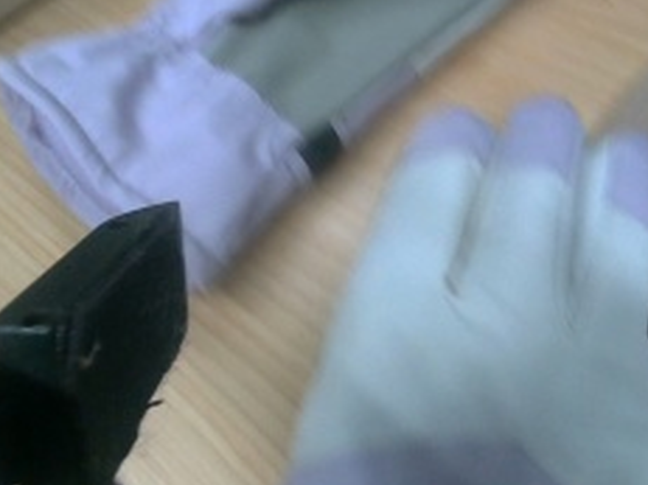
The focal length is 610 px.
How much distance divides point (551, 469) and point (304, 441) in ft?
0.189

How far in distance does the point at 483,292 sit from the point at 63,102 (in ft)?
0.479

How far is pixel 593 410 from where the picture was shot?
0.132 meters

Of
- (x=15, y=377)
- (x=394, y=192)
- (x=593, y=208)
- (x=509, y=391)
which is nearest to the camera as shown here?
(x=15, y=377)

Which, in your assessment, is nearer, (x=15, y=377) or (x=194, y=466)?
(x=15, y=377)

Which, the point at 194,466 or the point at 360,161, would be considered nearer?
the point at 194,466

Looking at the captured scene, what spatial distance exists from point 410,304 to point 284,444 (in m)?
0.063

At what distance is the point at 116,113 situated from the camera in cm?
20.0

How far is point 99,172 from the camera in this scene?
0.191 metres

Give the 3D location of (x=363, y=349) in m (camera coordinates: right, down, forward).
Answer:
(0.010, 0.026, 0.153)

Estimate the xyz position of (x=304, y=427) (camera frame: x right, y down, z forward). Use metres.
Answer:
(-0.005, 0.046, 0.155)

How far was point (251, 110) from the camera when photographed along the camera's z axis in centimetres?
20.4

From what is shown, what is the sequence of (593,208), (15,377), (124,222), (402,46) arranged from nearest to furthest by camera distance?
(15,377)
(124,222)
(593,208)
(402,46)

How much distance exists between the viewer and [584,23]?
24.5 cm

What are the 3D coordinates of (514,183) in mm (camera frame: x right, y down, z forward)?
(52, -16, 162)

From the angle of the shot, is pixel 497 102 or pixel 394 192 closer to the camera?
pixel 394 192

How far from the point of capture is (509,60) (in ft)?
0.791

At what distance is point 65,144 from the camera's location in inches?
7.80

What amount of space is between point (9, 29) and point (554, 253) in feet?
0.877

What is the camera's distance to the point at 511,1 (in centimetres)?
25.7

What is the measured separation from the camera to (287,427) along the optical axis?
18.5cm

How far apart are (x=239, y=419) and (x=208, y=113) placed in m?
0.098
